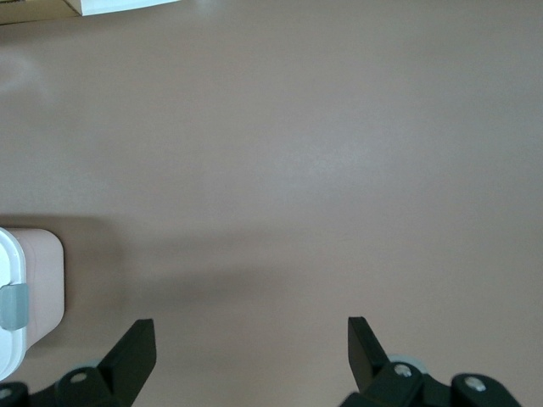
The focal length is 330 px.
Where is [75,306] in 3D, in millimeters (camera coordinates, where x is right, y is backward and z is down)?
(-380, -623, 195)

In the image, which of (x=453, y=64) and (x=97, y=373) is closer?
(x=97, y=373)

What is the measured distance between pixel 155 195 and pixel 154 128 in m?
0.124

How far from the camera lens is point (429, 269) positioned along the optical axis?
600 millimetres

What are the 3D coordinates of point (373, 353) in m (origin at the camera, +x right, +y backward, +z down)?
(0.036, -0.117, 0.053)

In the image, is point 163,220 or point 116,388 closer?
point 116,388

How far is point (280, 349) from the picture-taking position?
61.4cm

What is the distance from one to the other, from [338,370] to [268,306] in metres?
0.180

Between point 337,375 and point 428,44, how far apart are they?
24.72 inches

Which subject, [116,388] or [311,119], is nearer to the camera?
[116,388]

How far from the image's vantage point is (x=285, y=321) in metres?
0.612

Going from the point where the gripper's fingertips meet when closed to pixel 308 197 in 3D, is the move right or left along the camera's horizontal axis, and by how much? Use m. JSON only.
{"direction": "right", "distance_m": 0.074}

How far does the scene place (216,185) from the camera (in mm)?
604

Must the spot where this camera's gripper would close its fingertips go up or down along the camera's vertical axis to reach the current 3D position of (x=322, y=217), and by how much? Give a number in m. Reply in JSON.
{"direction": "up", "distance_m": 0.037}

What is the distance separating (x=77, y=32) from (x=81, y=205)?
0.320 meters

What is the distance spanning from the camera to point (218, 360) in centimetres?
61.9

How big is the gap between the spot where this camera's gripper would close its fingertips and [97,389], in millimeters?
78

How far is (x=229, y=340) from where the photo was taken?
616 mm

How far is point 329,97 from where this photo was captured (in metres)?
0.591

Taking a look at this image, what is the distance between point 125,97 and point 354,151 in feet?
1.417

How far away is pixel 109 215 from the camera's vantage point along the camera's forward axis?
0.613 m

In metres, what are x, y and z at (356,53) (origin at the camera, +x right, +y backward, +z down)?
(0.149, -0.586, -0.271)

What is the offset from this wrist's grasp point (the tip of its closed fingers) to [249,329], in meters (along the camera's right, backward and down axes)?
(-0.034, -0.451, 0.174)

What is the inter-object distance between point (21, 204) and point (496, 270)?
0.895 meters

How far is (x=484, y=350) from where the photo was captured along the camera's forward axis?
1.978ft
